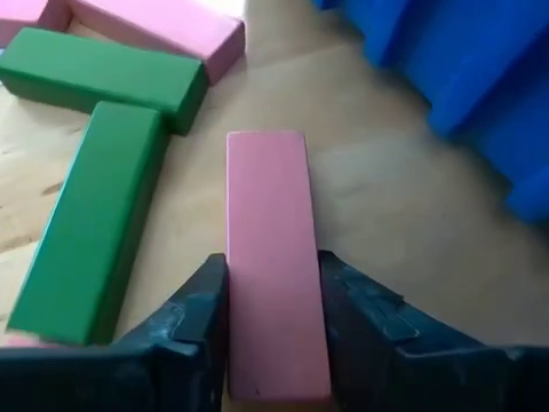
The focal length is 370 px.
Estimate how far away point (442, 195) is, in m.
0.108
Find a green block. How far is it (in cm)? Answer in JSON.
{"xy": [73, 290], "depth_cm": 9.3}
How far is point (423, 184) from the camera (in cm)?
11.0
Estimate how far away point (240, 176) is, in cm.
10.6
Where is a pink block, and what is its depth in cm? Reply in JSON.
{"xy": [279, 362], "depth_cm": 8.8}
